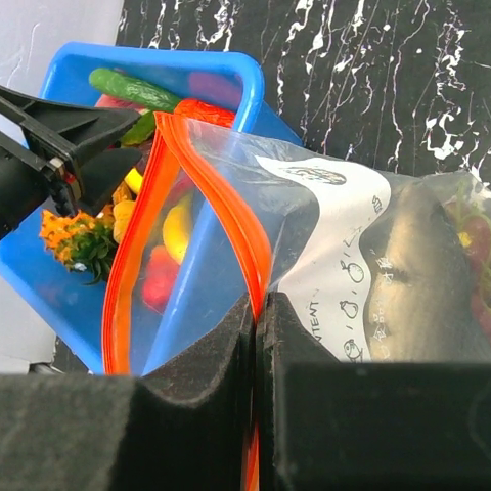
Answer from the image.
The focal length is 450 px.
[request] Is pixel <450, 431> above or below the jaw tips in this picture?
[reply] Below.
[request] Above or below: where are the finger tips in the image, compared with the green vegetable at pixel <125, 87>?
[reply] Below.
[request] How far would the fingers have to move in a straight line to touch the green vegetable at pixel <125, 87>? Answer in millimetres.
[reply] 439 millimetres.
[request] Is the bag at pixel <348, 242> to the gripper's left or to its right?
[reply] Right.
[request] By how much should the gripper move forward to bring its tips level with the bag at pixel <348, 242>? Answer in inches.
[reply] 1.2 inches.
